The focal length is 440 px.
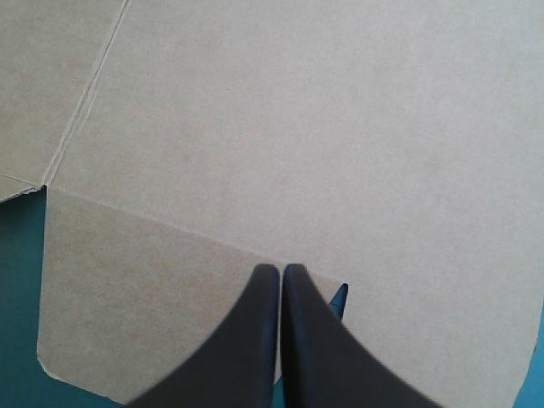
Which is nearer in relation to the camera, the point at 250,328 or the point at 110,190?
the point at 250,328

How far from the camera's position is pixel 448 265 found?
247 millimetres

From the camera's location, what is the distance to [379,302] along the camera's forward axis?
0.24 metres

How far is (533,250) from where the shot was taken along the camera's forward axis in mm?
247

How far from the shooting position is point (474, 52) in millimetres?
263

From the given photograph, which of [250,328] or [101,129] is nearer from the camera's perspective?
[250,328]

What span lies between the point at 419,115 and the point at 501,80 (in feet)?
0.17

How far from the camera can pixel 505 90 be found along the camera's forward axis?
0.26 metres

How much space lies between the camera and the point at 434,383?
0.24m

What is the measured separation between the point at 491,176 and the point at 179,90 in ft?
0.62

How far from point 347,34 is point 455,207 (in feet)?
0.40

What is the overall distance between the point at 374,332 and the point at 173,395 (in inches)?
7.70

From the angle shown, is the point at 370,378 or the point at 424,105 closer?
the point at 370,378

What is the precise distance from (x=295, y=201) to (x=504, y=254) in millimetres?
118

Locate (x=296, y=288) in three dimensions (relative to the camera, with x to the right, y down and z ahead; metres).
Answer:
(0.006, 0.019, 0.104)

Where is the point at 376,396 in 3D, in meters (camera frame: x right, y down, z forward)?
(0.015, 0.027, 0.066)

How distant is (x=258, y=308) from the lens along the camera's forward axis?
0.310 ft

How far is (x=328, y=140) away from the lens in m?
0.26

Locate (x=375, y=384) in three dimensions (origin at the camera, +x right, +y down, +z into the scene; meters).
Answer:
(0.016, 0.027, 0.069)

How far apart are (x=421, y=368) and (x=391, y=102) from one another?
0.483 feet

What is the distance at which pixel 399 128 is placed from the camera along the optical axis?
25.8 cm
